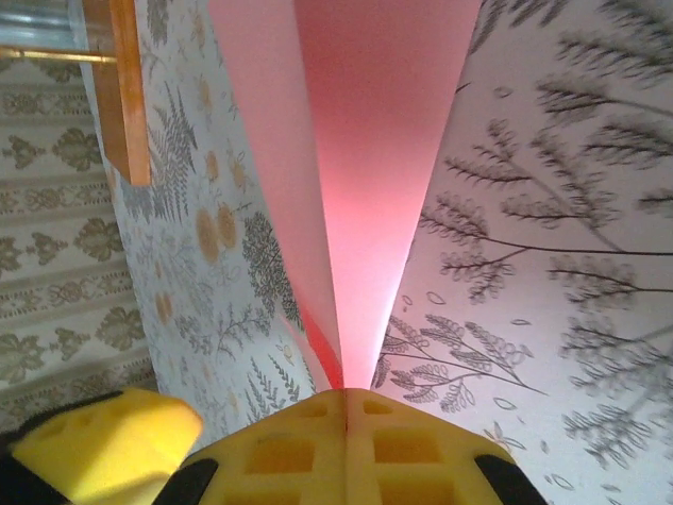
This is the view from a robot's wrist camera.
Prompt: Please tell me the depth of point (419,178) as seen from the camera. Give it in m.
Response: 0.122

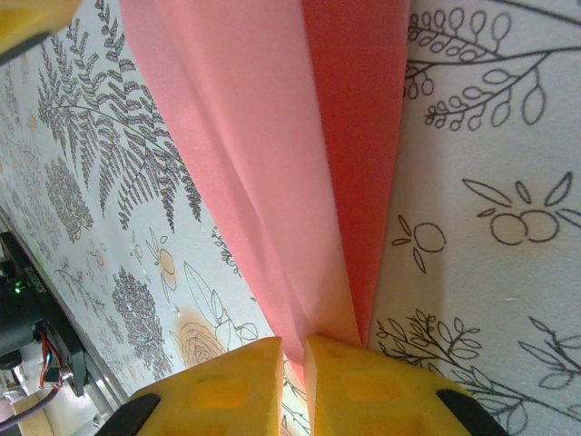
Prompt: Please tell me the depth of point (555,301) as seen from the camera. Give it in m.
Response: 0.053

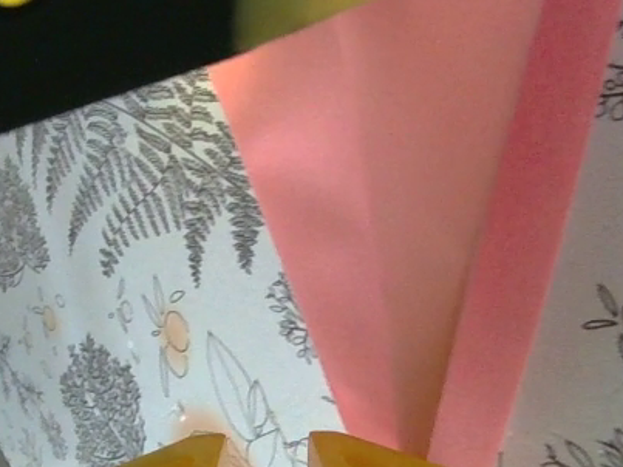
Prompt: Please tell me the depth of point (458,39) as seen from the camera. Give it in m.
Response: 0.082

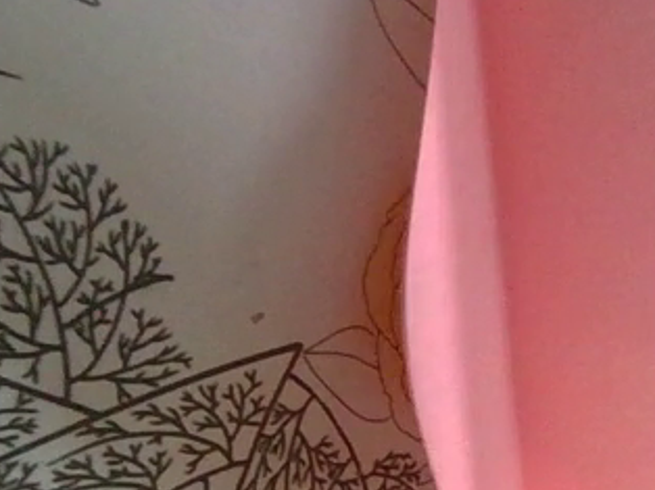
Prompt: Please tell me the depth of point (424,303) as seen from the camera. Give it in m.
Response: 0.106

